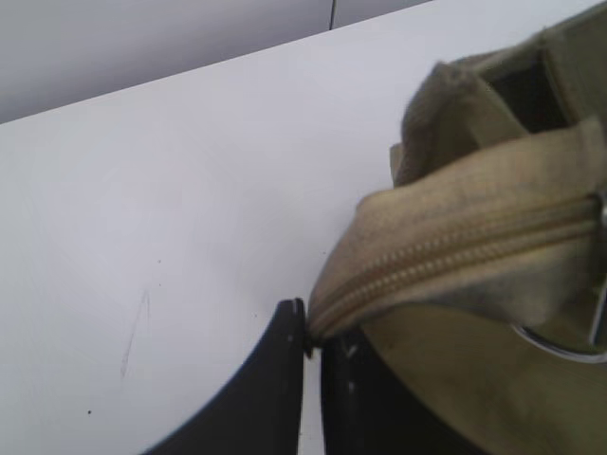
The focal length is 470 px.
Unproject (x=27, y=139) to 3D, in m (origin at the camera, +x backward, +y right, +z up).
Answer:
(-0.347, -0.203, 0.053)

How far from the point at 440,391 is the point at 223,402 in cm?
20.9

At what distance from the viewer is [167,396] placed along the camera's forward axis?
0.775 feet

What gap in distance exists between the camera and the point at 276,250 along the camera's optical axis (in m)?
0.300

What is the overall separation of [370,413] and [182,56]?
1.433ft

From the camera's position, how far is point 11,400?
229 millimetres

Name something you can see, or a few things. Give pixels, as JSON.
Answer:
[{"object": "zipper tape", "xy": [456, 247]}]

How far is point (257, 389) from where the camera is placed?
7.8cm

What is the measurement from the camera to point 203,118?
0.379 meters

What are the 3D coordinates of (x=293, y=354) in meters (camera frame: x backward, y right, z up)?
(-0.090, -0.002, -0.027)

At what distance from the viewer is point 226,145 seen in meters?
0.361

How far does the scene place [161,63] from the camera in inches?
17.27

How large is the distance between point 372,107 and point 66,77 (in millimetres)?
257

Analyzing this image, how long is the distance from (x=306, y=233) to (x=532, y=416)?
163 mm

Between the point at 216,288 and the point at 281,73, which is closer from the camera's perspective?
the point at 216,288

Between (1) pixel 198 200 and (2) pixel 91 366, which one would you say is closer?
(2) pixel 91 366

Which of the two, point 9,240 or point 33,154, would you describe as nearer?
point 9,240

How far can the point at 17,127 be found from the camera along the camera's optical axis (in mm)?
355
